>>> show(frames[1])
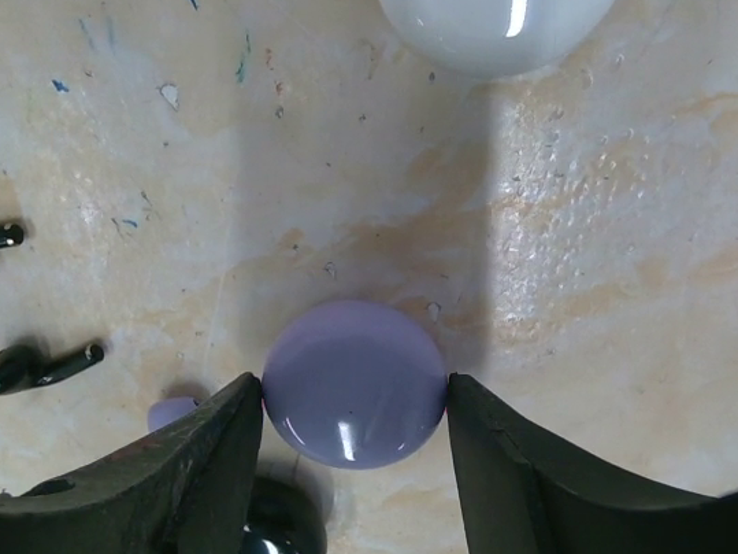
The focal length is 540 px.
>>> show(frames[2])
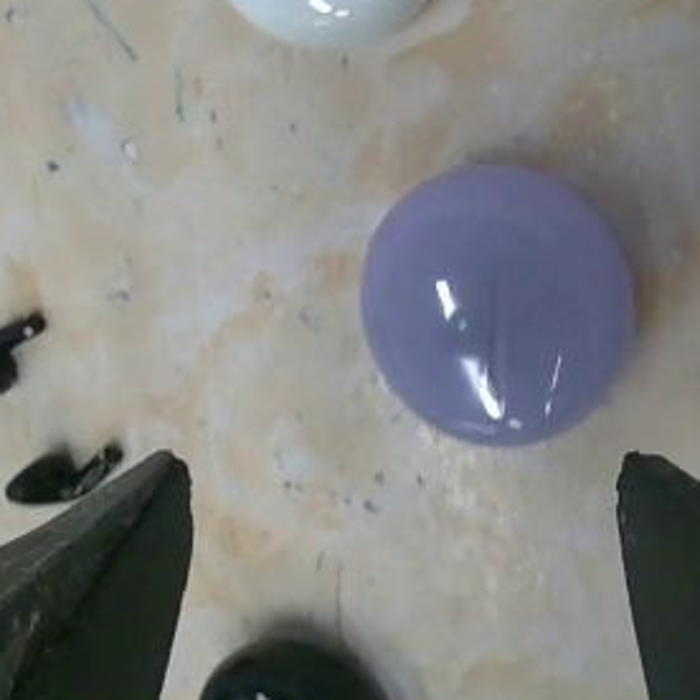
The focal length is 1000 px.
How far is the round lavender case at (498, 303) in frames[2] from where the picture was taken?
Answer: I'd estimate 16.4 centimeters.
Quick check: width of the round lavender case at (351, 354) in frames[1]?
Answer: Roughly 4.7 centimeters.
